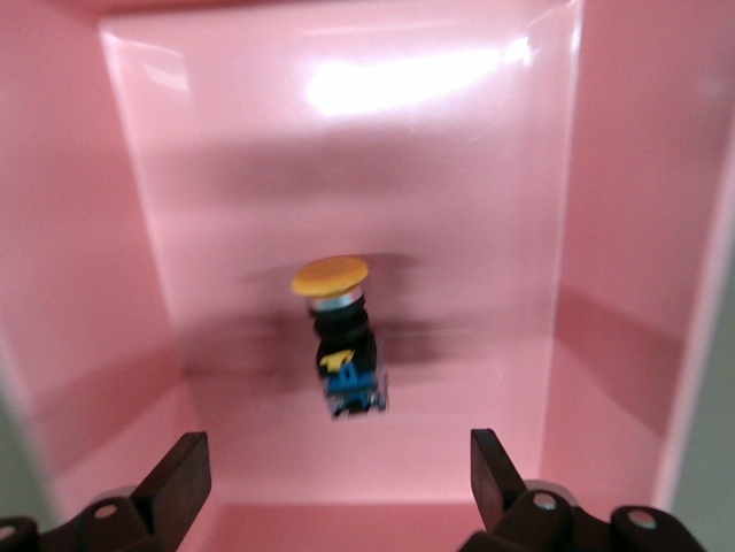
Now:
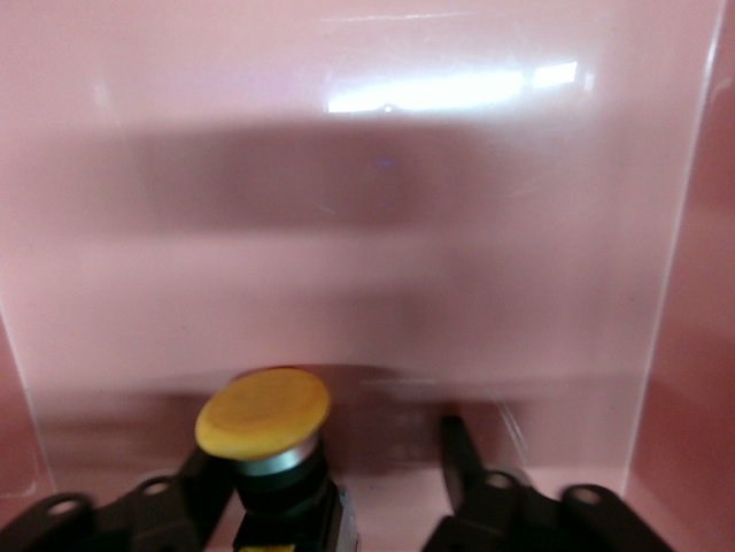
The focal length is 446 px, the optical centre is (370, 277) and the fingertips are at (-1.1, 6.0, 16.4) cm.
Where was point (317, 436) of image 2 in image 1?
[364, 292]
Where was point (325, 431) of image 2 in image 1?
[364, 300]
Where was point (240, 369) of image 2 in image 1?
[309, 261]
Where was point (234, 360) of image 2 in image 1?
[306, 255]
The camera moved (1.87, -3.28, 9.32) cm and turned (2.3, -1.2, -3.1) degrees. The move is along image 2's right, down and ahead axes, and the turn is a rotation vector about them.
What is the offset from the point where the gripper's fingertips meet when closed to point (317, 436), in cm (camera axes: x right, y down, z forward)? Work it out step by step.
Same point in image 1: (364, 292)
Lens distortion: small
Without the rotation = (364, 292) rotated by (-2.3, 1.2, 3.1) degrees = (372, 310)
Shift in y = 310 − 436 = -126 px
Pixels from centre = 310 − 277 = 33 px
Depth = (focal length × move down − pixels from centre × move ahead) / shift = (446 × (-3.28) − 33 × 9.32) / (-126) = (-1462.88 − 307.56) / (-126) = -1770.44 / (-126) = 14.1 cm
Right of the camera = (x − centre x) × depth / focal length = (317 − 370) × 14.1 / 446 = -1.7 cm
Down from the camera = (y − centre y) × depth / focal length = (436 − 277) × 14.1 / 446 = 5.0 cm
Offset = (right, down, depth) − fingertips = (-1.7, 5.0, 14.1) − (-1.1, 6.0, 16.4) = (-0.6, -1.0, -2.3) cm
Would closing now pinch that exact spot? maybe
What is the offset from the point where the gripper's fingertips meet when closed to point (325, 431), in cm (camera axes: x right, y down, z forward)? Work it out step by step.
Same point in image 1: (364, 300)
Lens distortion: small
Without the rotation = (364, 300) rotated by (-2.3, 1.2, 3.1) degrees = (372, 318)
Shift in y = 318 − 431 = -113 px
Pixels from centre = 318 − 277 = 41 px
Depth = (focal length × move down − pixels from centre × move ahead) / shift = (446 × (-3.28) − 41 × 9.32) / (-113) = (-1462.88 − 382.12) / (-113) = -1845 / (-113) = 16.3 cm
Right of the camera = (x − centre x) × depth / focal length = (325 − 370) × 16.3 / 446 = -1.6 cm
Down from the camera = (y − centre y) × depth / focal length = (431 − 277) × 16.3 / 446 = 5.6 cm
Offset = (right, down, depth) − fingertips = (-1.6, 5.6, 16.3) − (-1.1, 6.0, 16.4) = (-0.5, -0.4, -0.1) cm
Would closing now pinch that exact spot? yes
